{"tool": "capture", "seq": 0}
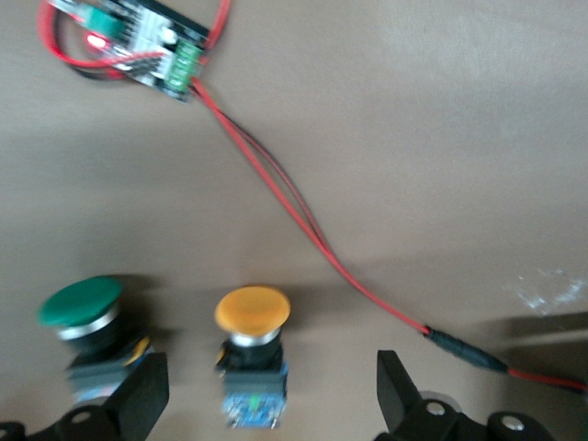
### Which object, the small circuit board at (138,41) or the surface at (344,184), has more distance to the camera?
The surface at (344,184)

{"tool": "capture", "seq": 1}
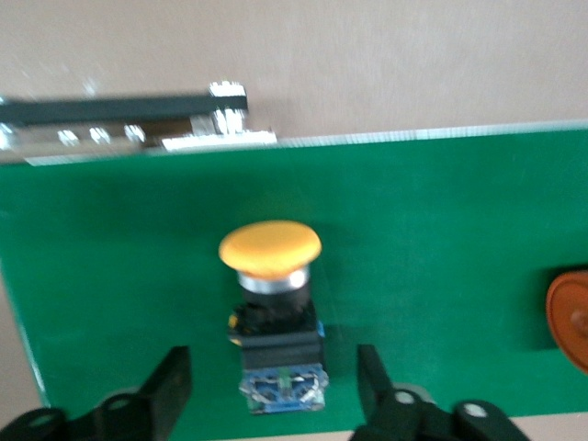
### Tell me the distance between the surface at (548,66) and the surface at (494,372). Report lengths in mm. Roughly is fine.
About 178 mm

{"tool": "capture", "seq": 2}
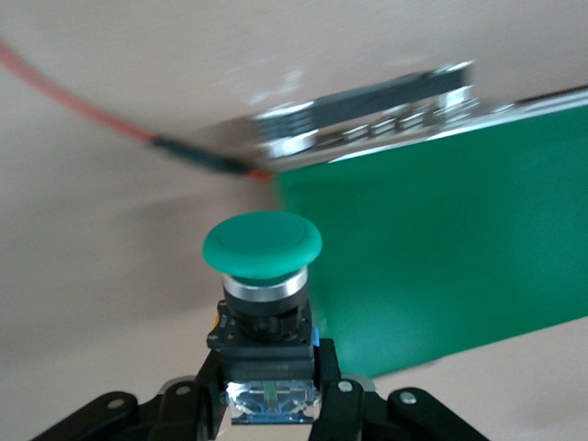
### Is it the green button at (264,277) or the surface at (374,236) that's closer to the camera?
The green button at (264,277)

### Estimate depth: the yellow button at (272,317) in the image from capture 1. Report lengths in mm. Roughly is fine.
About 143 mm

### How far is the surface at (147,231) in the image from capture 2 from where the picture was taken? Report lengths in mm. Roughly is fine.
About 239 mm

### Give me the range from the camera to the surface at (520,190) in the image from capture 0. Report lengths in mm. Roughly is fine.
About 193 mm

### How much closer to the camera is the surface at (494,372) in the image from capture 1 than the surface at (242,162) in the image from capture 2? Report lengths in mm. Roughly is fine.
54 mm

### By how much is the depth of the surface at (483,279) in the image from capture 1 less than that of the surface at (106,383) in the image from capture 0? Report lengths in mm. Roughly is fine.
29 mm

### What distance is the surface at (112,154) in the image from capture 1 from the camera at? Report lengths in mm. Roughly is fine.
About 149 mm

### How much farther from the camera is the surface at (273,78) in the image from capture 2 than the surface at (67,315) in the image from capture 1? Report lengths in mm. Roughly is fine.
47 mm

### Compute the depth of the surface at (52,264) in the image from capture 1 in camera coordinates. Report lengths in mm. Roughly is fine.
About 161 mm

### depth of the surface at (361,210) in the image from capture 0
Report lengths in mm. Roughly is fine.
About 195 mm

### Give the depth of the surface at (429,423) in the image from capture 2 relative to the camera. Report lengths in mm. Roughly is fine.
About 96 mm

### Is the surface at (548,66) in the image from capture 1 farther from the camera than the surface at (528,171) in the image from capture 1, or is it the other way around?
The surface at (548,66) in the image from capture 1

